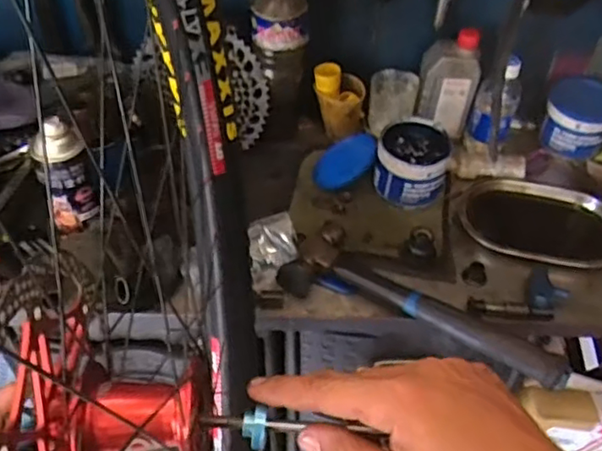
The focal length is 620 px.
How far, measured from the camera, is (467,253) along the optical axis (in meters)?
0.852

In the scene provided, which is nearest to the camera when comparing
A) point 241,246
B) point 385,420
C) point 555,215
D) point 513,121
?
point 385,420

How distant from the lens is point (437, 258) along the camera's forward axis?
0.807 m

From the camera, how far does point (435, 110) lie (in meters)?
0.945

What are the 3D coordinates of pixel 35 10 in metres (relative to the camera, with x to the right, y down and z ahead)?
(-0.372, -0.302, 0.885)

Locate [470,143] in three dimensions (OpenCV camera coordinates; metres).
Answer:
(0.266, -0.128, 0.972)

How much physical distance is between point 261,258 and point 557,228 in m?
0.683

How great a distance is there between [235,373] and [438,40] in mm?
568

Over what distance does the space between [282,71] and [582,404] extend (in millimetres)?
747

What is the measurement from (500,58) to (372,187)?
26.0 centimetres

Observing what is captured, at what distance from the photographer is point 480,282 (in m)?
0.811

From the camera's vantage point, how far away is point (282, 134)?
0.933 m

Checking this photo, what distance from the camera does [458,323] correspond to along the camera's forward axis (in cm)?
70.1

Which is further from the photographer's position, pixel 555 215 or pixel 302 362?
pixel 555 215

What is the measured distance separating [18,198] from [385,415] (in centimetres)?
66.3

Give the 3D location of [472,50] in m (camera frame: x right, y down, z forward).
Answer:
(0.247, -0.253, 0.893)

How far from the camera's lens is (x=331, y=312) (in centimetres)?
77.3

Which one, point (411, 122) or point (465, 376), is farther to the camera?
point (411, 122)

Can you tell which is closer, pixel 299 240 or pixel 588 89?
pixel 299 240

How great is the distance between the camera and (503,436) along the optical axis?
302 mm

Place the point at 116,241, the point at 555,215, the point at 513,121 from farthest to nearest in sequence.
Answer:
the point at 555,215, the point at 513,121, the point at 116,241

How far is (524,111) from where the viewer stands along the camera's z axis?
0.989 metres

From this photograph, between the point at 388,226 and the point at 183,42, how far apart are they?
444 millimetres
